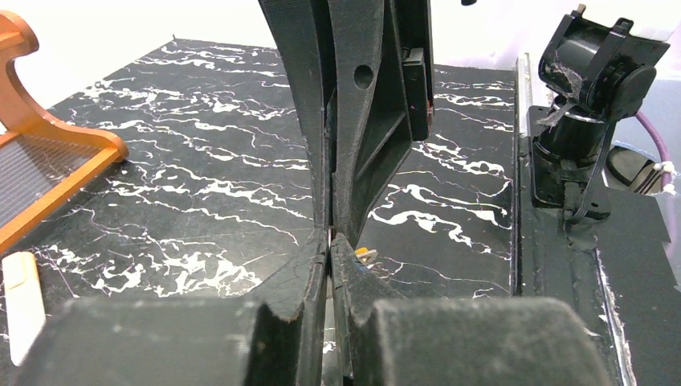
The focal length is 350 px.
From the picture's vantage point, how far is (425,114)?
7.13 inches

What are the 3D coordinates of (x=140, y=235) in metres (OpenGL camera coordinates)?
(-0.196, -0.039, -0.349)

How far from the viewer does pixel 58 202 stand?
0.361m

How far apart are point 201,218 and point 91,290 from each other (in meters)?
0.114

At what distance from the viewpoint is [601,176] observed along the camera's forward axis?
0.375 m

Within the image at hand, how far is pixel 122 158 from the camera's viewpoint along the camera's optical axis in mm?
435

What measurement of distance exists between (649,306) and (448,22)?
21.42 inches

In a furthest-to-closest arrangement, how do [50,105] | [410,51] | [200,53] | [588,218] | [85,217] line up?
[200,53] → [50,105] → [85,217] → [588,218] → [410,51]

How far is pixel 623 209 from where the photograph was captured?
0.345m

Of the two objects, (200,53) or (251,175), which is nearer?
(251,175)

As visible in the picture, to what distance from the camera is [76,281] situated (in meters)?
0.312

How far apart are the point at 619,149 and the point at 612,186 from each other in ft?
0.230

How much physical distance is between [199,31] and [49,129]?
0.468 meters

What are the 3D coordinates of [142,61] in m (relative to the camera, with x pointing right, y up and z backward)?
(-0.381, 0.268, -0.684)

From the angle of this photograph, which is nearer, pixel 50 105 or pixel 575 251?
pixel 575 251

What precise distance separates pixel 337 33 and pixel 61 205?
0.403 m

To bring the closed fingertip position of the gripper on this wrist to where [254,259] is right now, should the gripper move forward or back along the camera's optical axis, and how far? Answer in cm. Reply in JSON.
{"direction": "forward", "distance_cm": 17.2}

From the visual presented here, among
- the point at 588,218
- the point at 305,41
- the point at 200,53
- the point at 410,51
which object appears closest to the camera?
the point at 305,41

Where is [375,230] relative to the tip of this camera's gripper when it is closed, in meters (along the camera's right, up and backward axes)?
(0.043, -0.016, -0.192)

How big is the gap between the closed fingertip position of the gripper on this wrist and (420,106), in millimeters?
84

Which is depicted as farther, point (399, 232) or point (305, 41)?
point (399, 232)

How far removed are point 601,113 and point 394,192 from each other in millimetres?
209

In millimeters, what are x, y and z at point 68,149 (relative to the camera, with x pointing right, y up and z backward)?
(-332, 59, -429)

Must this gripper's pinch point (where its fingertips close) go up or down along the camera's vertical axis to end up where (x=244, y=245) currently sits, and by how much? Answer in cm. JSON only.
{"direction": "down", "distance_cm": 3.0}

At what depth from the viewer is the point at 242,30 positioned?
0.759 metres

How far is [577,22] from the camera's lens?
0.316 metres

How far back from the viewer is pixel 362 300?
0.075 metres
